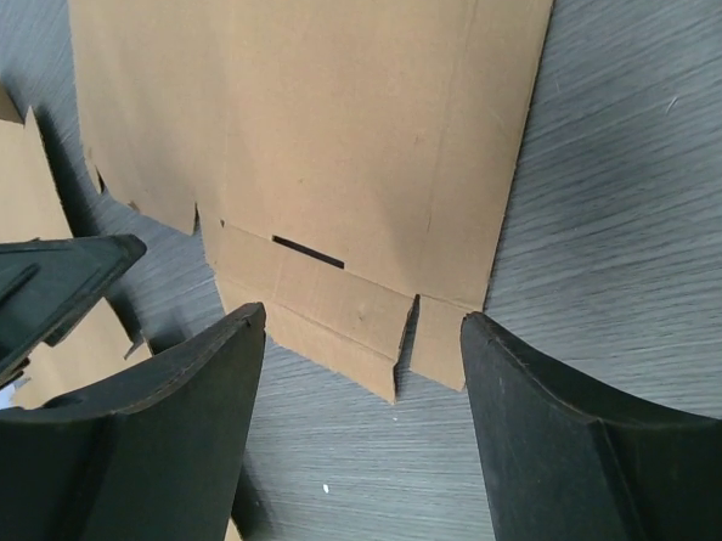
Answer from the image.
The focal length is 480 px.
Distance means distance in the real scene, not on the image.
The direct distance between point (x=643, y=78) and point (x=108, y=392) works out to 16.5 centimeters.
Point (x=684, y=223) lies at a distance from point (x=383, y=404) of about 15.5 centimeters.
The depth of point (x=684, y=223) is 14.5 centimeters.
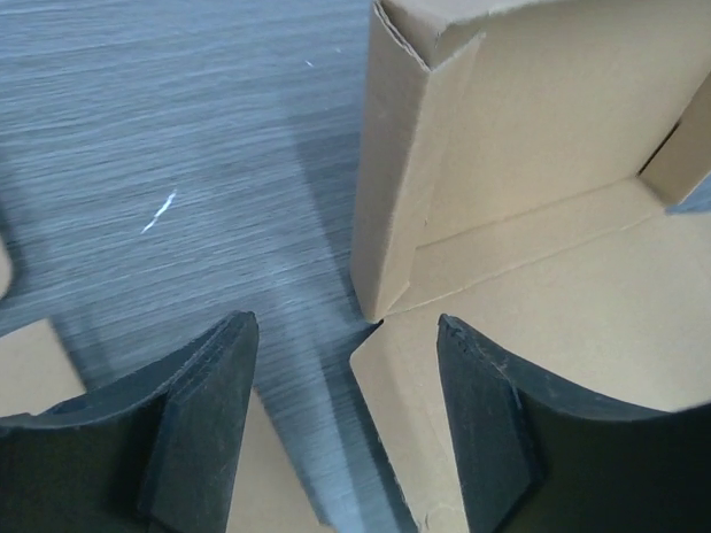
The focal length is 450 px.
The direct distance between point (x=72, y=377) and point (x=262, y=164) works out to 12.6 centimeters.
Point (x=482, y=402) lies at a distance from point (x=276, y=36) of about 22.4 centimeters.
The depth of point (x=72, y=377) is 17.7 centimeters.
